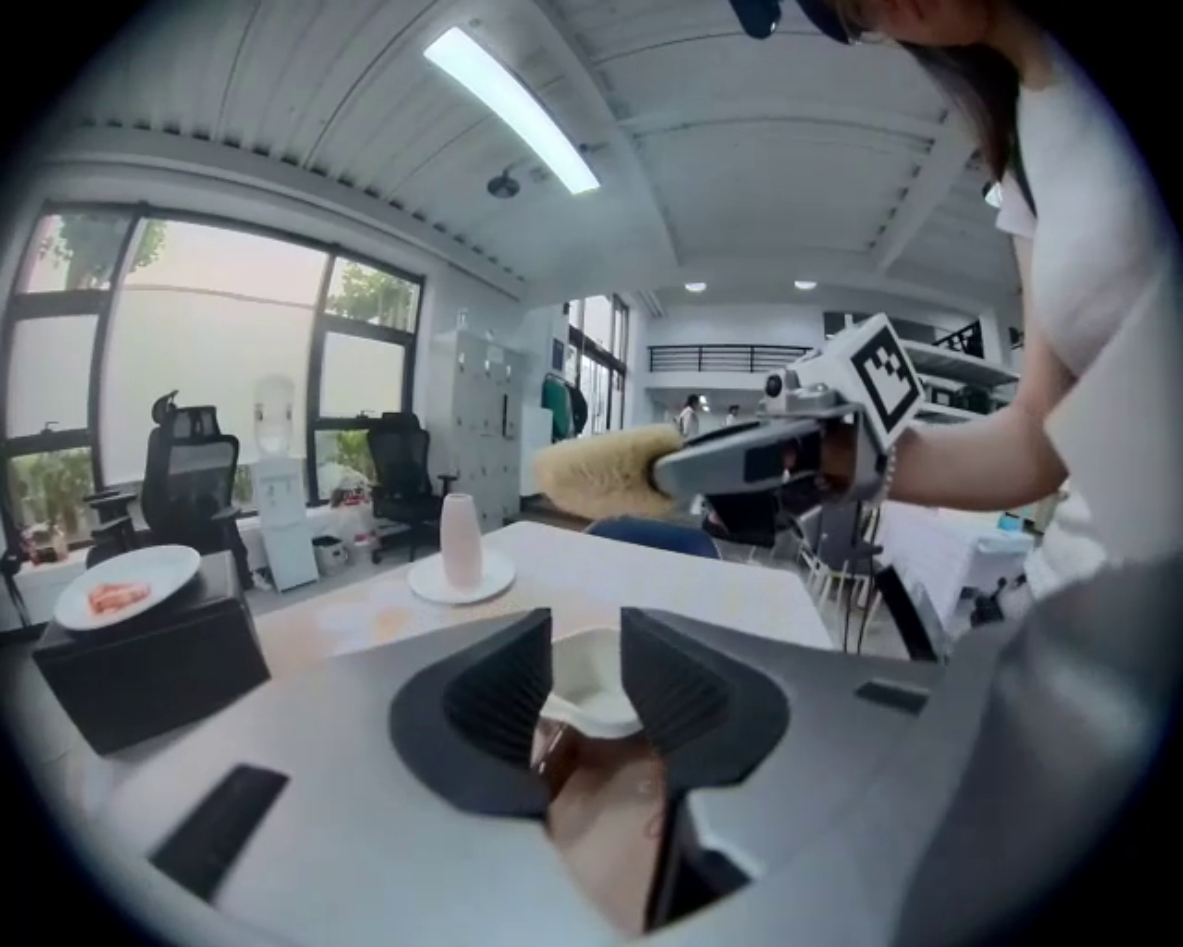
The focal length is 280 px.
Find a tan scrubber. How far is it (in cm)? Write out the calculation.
Pixel: (594, 478)
Edge pixels: (606, 433), (611, 514)
Span in the image = sqrt((611 - 606)**2 + (514 - 433)**2) = 81 px
Actual span ~ 5.1 cm
Distance from the camera = focal length * actual span / span in the image = 280 * 5.1 / 81 = 17.6 cm
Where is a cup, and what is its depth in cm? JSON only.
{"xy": [457, 520], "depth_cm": 36.1}
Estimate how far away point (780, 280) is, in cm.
187.1
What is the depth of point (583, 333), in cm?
423.1
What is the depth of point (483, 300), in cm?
262.6
